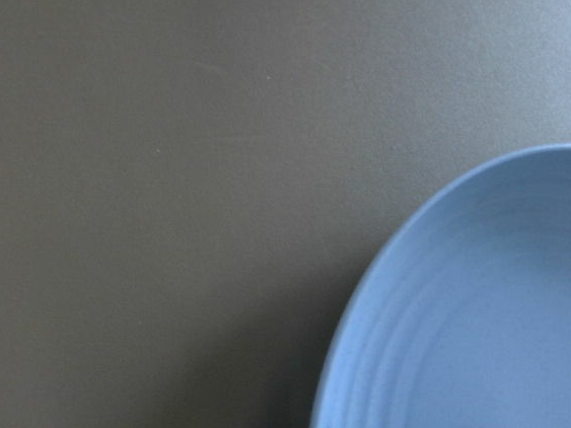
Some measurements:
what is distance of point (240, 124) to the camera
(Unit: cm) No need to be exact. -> 18 centimetres.
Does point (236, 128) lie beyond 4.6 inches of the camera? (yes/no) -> Yes.
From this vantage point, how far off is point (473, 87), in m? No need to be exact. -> 0.21 metres.
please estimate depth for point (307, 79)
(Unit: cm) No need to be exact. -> 19 centimetres.
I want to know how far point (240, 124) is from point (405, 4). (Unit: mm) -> 97 millimetres.
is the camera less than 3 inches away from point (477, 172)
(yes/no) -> No.
